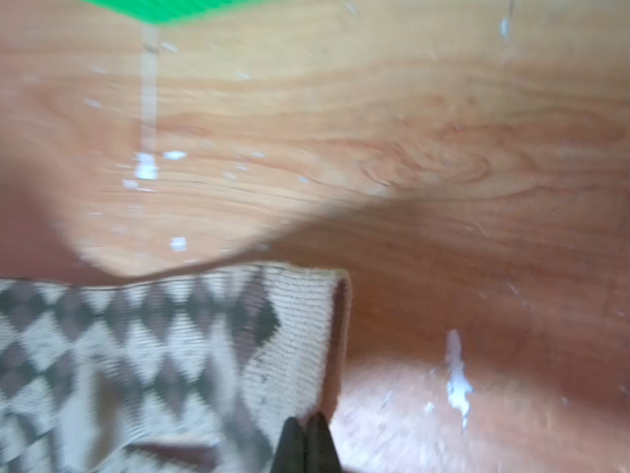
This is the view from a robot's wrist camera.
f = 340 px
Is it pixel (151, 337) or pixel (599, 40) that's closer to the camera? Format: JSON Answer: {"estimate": "pixel (599, 40)"}
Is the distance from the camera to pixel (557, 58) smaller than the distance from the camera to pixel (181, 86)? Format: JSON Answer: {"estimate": true}
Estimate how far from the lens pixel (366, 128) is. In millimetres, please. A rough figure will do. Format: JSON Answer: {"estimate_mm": 140}
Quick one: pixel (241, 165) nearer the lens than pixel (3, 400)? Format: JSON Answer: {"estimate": true}
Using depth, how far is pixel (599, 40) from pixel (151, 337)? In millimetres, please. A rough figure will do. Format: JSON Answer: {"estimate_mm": 220}
